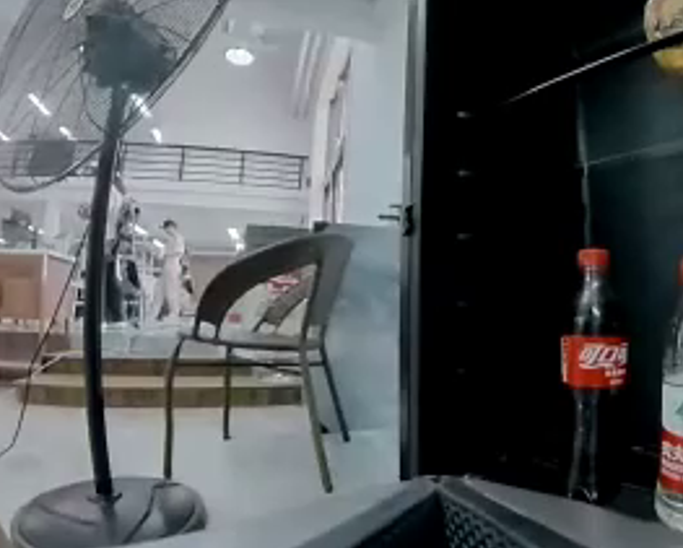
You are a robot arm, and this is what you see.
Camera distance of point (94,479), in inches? 29.5 in or so.
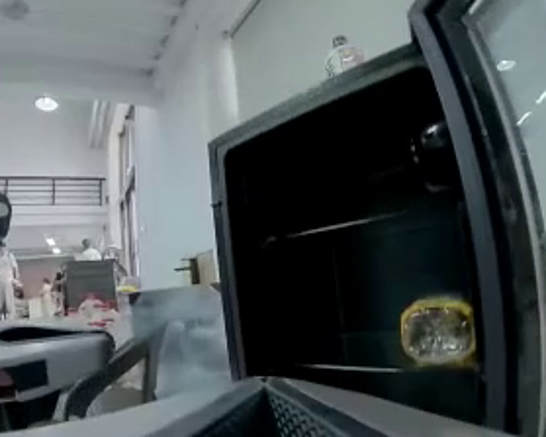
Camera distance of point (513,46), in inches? 7.1 in or so.
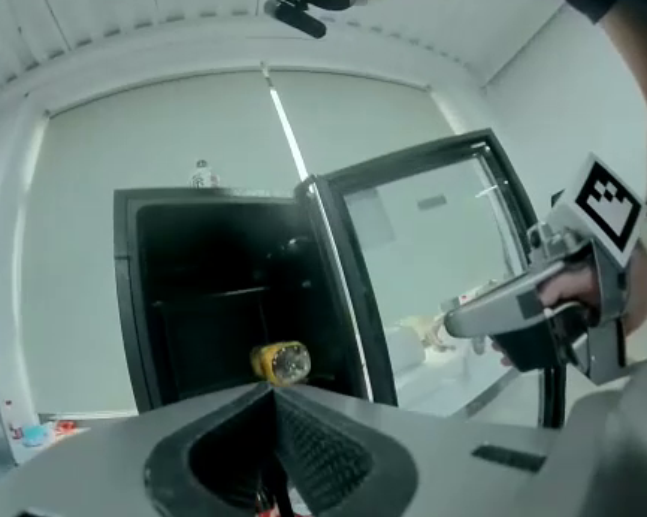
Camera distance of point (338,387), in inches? 16.3 in or so.
